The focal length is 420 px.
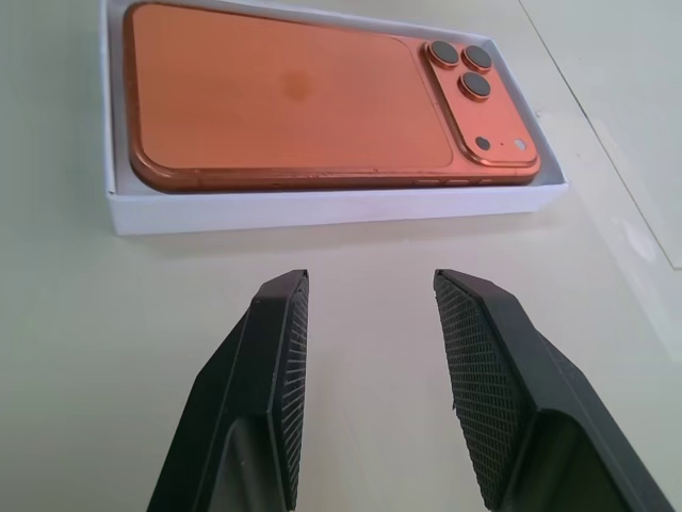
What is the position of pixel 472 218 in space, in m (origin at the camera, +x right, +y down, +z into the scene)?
(0.067, -0.018, 0.206)

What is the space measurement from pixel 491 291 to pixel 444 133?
132 mm

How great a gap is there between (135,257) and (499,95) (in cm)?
19.1

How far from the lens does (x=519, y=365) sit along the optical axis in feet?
0.20

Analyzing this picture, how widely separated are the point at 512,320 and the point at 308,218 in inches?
4.10

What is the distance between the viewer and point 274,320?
0.07 meters

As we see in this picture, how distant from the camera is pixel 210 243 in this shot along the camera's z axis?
0.15m

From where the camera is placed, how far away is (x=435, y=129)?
191mm

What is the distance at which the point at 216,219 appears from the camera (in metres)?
0.15

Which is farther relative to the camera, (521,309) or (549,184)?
(549,184)

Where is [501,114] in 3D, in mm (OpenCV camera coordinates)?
(84, -71, 211)

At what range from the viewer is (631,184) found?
0.851ft

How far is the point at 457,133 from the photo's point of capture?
194 millimetres

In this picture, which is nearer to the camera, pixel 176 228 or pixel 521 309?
pixel 521 309

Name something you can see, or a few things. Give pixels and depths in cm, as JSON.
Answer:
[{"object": "white box", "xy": [319, 210], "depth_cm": 15.9}]

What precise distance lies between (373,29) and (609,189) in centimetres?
16.8

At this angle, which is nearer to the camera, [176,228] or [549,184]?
[176,228]

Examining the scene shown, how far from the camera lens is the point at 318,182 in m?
0.16
